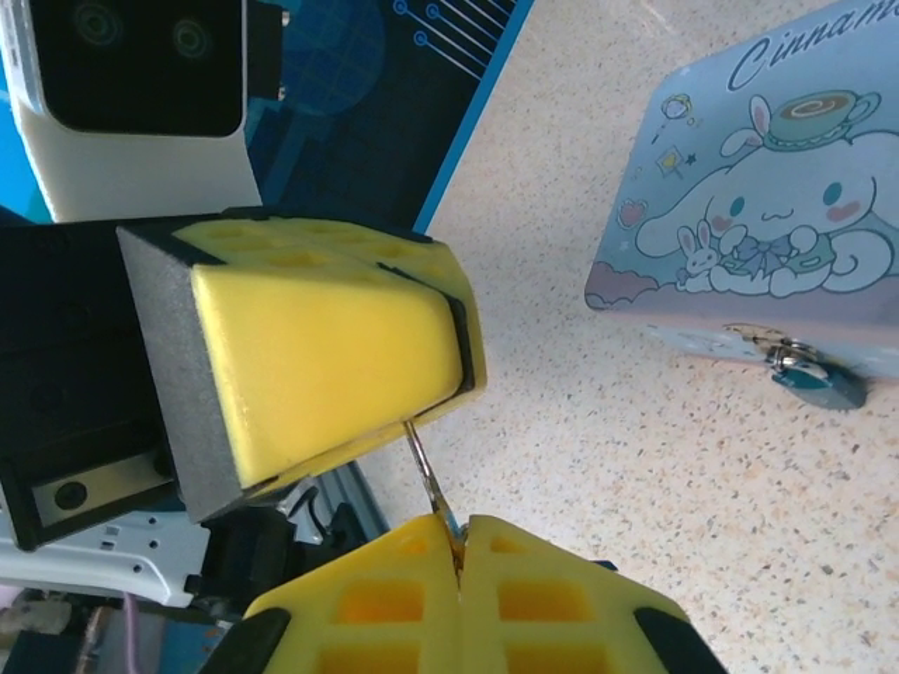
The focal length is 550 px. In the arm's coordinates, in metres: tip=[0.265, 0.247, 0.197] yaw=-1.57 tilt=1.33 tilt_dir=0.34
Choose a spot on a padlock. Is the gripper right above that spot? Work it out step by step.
Padlock: pixel (808, 377)
Going straight down, the gripper lands at: (459, 546)
Offset right in the image ≈ 0.018 m
Offset up in the image ≈ 0.091 m
Image right, in the arm's axes = (cos(yaw), sin(yaw)) = (cos(-1.57), sin(-1.57)) = (0.001, -1.000)
Image up, in the arm's axes = (-sin(yaw), cos(yaw)) = (1.000, 0.001)
Move = offset right × image right + offset up × image up = 0.018 × (0.001, -1.000) + 0.091 × (1.000, 0.001) = (0.091, -0.018) m
New position = tip + move = (0.265, 0.247) + (0.091, -0.018) = (0.356, 0.229) m
Distance to move = √(0.091² + (-0.018)²) = 0.093 m
Lined up (within 0.02 m)? 0.093 ≥ 0.02, so no
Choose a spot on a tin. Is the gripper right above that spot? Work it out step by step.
Tin: pixel (766, 226)
Going straight down, the gripper lands at: (459, 546)
Offset right in the image ≈ 0.041 m
Offset up in the image ≈ 0.125 m
Image right, in the arm's axes = (cos(yaw), sin(yaw)) = (cos(-1.57), sin(-1.57)) = (0.001, -1.000)
Image up, in the arm's axes = (-sin(yaw), cos(yaw)) = (1.000, 0.001)
Move = offset right × image right + offset up × image up = 0.041 × (0.001, -1.000) + 0.125 × (1.000, 0.001) = (0.125, -0.041) m
New position = tip + move = (0.265, 0.247) + (0.125, -0.041) = (0.390, 0.206) m
Distance to move = √(0.125² + (-0.041)²) = 0.132 m
Lined up (within 0.02 m)? 0.132 ≥ 0.02, so no
